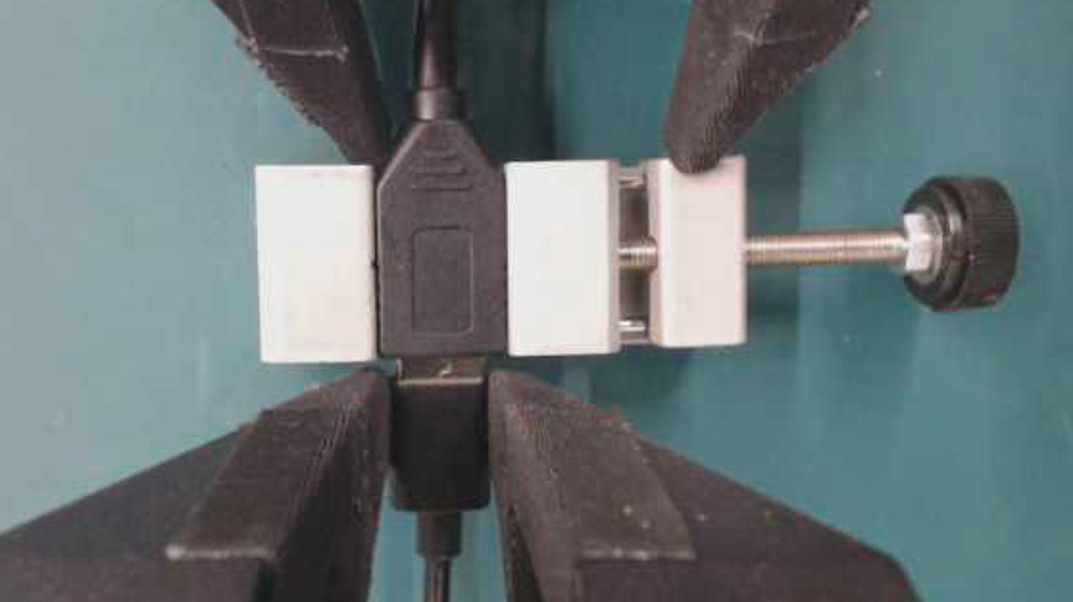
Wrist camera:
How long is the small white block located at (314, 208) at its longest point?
approx. 0.9 inches
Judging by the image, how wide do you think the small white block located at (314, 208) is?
approx. 0.5 inches
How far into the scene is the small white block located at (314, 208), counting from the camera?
approx. 5.5 inches
